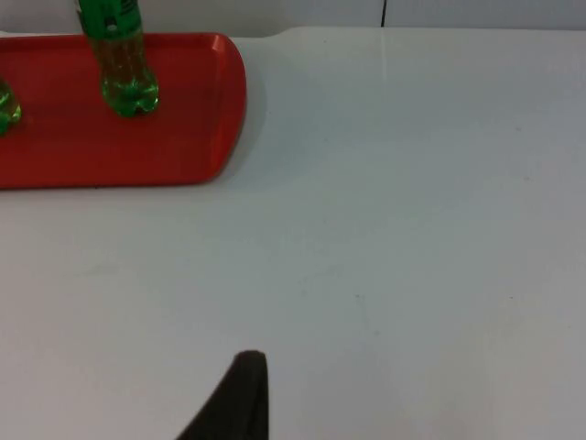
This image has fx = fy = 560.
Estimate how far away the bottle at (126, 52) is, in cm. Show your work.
Real span ~ 4.7 cm
Opposite edges: (97, 60), (143, 48)
Span in pixels = sqrt((143 - 97)**2 + (60 - 48)**2) = 48 px
Depth = focal length * real span / span in pixels = 560 * 4.7 / 48 = 54.8 cm
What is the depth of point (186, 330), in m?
0.445
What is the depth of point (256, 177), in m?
0.555
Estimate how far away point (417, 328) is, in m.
0.444
